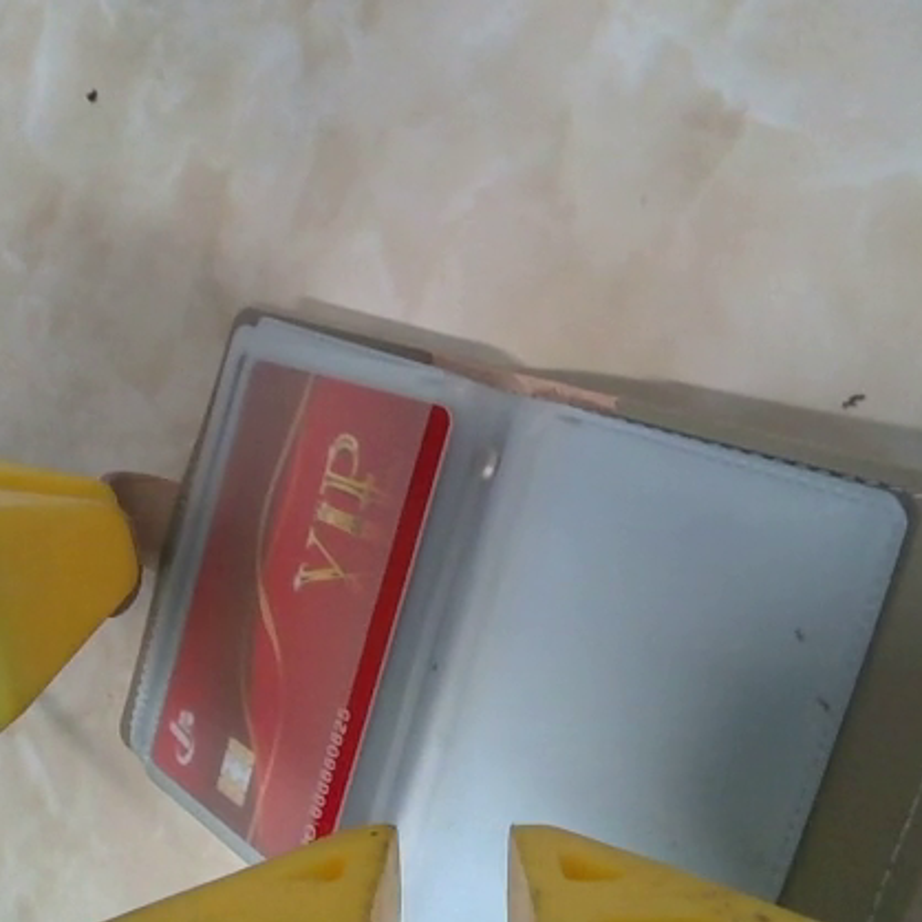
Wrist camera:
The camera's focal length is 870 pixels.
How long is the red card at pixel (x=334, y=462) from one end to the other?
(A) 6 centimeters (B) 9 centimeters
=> B
